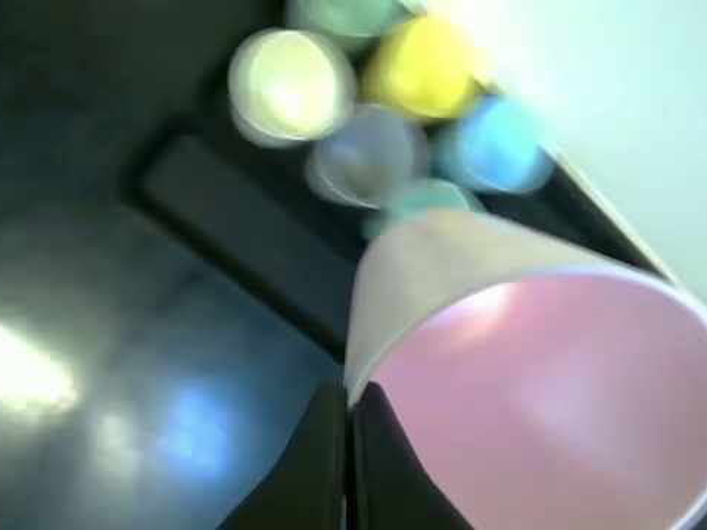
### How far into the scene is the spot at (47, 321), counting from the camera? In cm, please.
34.7 centimetres.

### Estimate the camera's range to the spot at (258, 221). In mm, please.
Estimated at 408 millimetres.

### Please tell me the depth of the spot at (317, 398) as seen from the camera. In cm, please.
I'd say 8.9 centimetres.

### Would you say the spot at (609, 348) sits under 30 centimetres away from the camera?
yes

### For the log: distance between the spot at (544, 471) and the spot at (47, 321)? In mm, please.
Approximately 358 millimetres.

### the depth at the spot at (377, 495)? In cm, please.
Roughly 6.4 centimetres.

